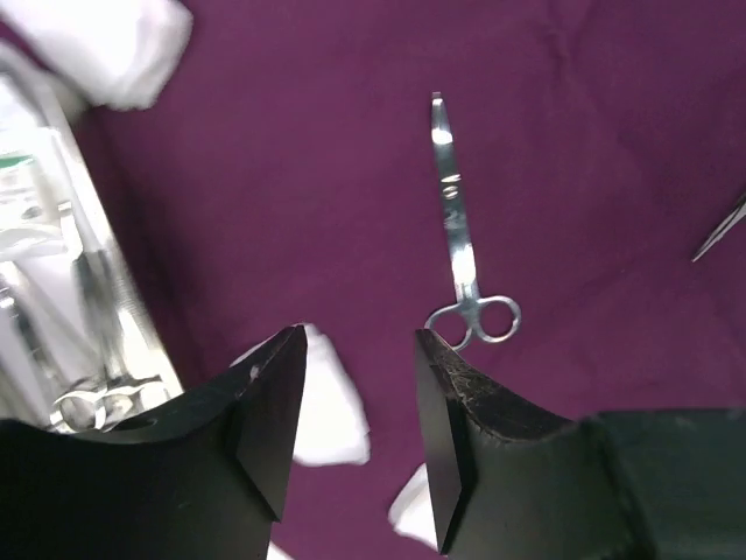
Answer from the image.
(1) How far should the hand move laterally to line up with the scissors at (470, 303)? Answer in a sentence.
Solution: Lining my fingers up with the scissors at (470, 303) takes a sideways move of 0.058 m right.
